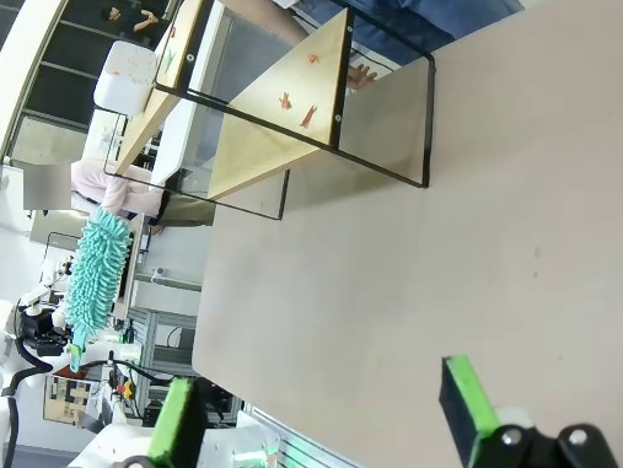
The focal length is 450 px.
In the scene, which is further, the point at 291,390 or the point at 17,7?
the point at 17,7

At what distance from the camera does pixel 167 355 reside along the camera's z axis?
2.566 meters

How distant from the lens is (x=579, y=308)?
0.354 metres

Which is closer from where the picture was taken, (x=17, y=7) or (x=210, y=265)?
(x=210, y=265)

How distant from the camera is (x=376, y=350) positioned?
57.9 centimetres

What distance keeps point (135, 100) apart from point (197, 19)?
8.44 inches

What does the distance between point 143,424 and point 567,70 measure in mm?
2510

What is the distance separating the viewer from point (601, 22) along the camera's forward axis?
370mm

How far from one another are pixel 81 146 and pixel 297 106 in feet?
18.867

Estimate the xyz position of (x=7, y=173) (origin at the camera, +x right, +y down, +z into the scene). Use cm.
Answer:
(-398.6, -80.9, 480.6)

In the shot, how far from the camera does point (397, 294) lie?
571 mm

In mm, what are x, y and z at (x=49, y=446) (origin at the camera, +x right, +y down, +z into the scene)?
(-3404, 2755, 4550)

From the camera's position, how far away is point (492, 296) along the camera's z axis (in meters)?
0.444

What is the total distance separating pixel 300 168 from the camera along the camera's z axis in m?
0.871

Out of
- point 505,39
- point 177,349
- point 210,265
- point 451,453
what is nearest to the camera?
point 451,453

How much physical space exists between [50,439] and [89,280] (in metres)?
5.419

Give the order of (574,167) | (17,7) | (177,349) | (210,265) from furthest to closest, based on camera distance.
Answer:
(17,7) > (177,349) > (210,265) > (574,167)

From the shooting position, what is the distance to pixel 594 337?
13.18 inches

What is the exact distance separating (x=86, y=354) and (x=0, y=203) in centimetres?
402.6

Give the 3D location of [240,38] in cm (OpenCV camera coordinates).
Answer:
(-40.2, -110.9, 231.5)

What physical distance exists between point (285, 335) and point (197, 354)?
477mm

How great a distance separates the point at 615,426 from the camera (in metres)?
0.292
